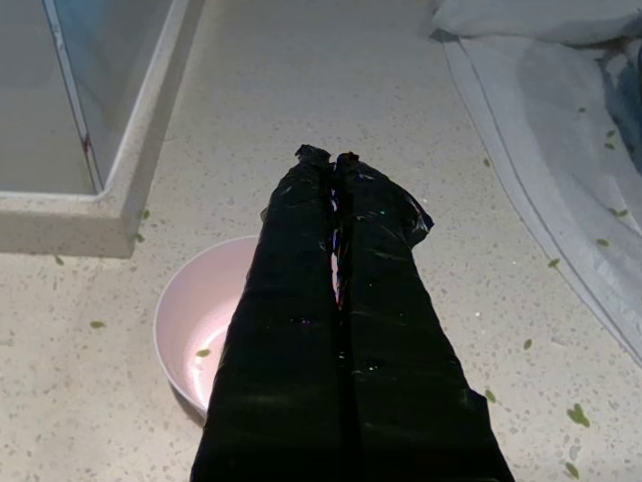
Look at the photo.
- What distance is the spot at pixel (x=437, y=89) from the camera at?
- ~55.4 centimetres
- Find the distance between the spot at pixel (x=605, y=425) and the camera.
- ~34.4 centimetres
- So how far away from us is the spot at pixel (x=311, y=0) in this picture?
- ~66.0 centimetres
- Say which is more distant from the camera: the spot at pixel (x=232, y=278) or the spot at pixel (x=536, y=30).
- the spot at pixel (x=536, y=30)
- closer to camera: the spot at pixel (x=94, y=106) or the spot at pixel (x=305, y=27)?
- the spot at pixel (x=94, y=106)
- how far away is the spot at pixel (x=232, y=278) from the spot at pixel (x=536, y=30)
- ~43.0 centimetres
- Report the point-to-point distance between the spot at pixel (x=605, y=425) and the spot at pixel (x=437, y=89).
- ~32.3 centimetres
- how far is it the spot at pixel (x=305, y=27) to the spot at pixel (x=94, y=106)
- ~33.0 centimetres
